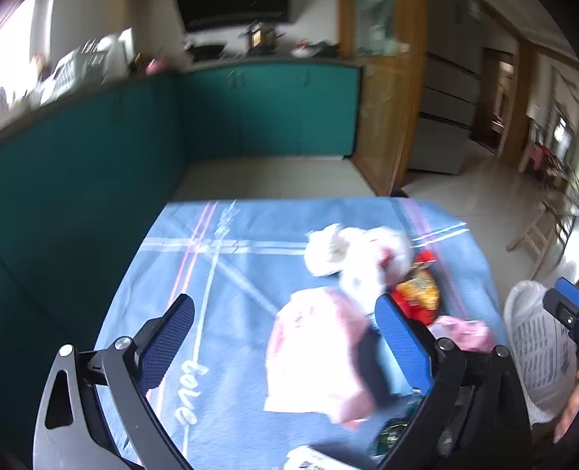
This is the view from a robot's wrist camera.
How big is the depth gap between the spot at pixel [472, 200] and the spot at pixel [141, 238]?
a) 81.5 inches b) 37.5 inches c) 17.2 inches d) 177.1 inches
c
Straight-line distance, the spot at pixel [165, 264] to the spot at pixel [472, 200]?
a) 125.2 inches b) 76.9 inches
b
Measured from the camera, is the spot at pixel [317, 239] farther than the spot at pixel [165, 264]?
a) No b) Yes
a
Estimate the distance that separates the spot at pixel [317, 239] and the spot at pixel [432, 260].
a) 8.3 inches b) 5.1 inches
b
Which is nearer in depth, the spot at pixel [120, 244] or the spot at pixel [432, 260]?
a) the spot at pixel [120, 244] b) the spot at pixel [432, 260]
b
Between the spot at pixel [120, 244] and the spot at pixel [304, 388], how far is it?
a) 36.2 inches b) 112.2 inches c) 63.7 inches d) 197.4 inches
a
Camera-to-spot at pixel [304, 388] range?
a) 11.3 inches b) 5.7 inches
b
